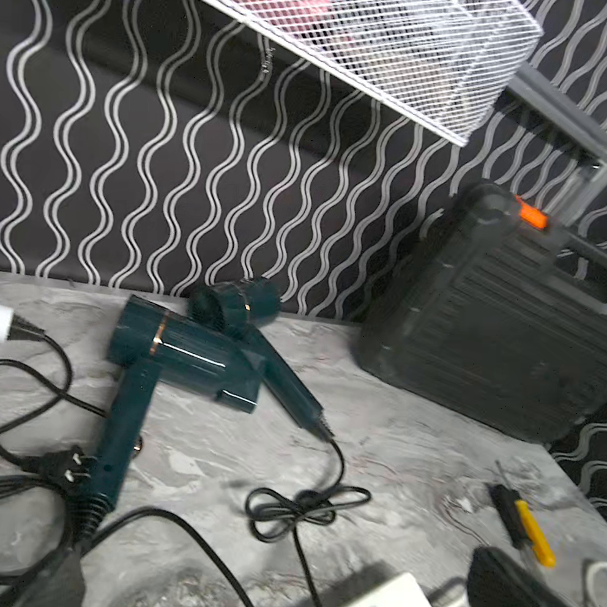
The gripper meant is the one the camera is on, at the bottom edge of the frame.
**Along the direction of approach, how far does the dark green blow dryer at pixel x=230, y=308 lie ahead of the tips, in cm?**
38.1

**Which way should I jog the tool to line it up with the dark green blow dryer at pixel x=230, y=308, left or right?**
left

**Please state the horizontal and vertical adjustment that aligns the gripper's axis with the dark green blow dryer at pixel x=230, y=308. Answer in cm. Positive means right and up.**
-5.4, -9.7

